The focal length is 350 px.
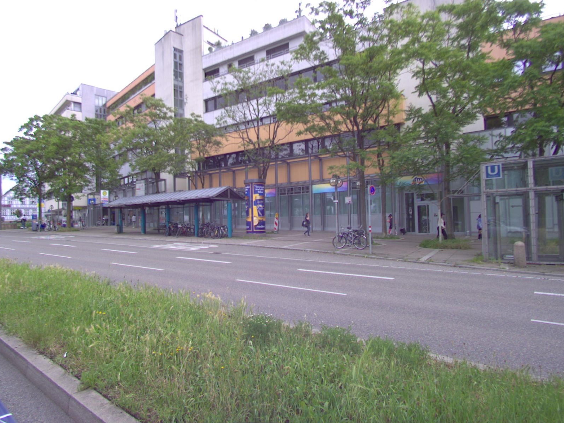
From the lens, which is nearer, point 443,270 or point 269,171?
point 443,270

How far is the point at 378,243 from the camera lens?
70.4ft

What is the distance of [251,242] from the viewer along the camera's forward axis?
2268cm

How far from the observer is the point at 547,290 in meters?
8.36

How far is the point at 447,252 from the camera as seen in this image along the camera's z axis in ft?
54.5

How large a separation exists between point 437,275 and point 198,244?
1590cm

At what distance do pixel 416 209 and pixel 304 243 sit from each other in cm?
1135

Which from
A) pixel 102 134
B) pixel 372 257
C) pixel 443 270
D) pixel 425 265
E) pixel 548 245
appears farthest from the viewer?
pixel 102 134

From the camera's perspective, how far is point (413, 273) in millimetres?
10961

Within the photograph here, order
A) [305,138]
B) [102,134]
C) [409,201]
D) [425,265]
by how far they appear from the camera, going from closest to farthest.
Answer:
1. [425,265]
2. [409,201]
3. [305,138]
4. [102,134]

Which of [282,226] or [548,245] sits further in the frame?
[282,226]

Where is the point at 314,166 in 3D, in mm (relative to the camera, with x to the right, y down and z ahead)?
(2986, -4001, 32539)

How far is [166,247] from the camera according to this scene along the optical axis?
827 inches

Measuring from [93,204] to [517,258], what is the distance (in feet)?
180

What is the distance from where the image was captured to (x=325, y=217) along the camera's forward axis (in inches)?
1256

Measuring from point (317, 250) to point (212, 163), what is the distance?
24625mm

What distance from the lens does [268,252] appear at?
17.7 m

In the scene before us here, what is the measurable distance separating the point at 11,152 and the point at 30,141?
3141mm

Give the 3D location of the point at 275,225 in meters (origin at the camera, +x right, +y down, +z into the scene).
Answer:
(-0.58, 1.12, 29.64)

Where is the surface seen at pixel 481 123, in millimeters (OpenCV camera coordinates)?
(15149, -6502, 28113)

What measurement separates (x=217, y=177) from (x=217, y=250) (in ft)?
67.2

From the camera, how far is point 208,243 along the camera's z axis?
22.6 m
